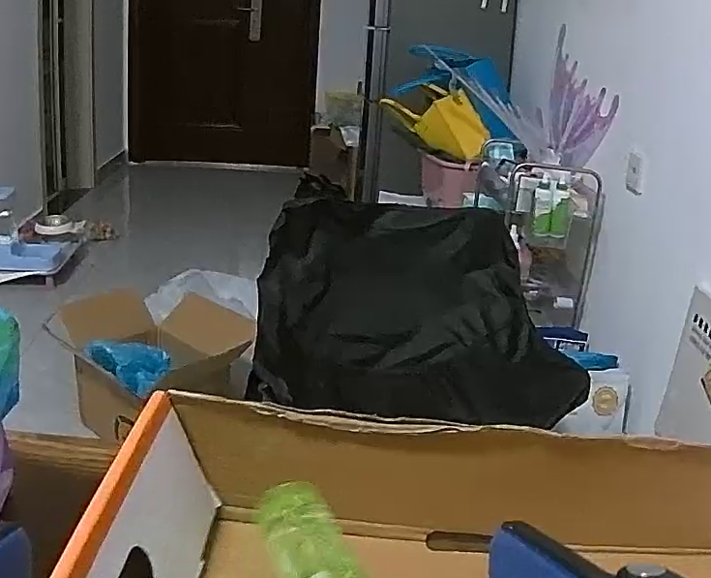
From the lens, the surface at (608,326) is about 67 in away.
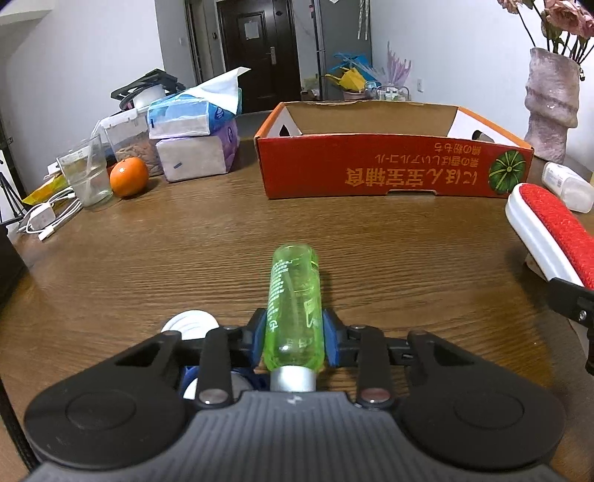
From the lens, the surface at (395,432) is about 2 in away.
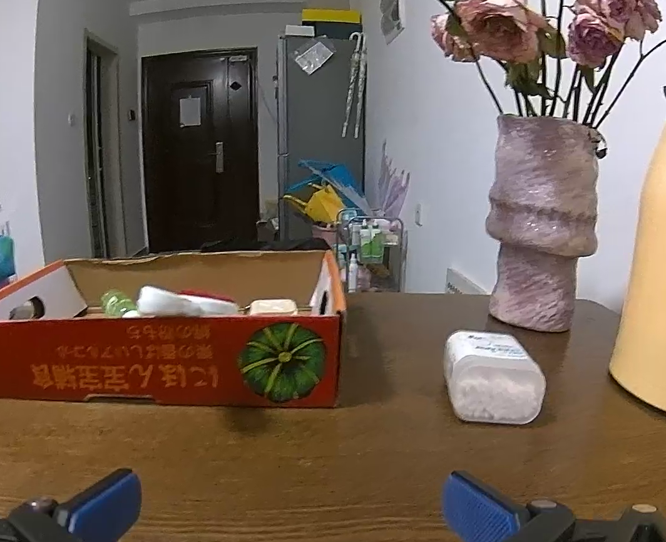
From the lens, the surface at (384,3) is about 82 in away.
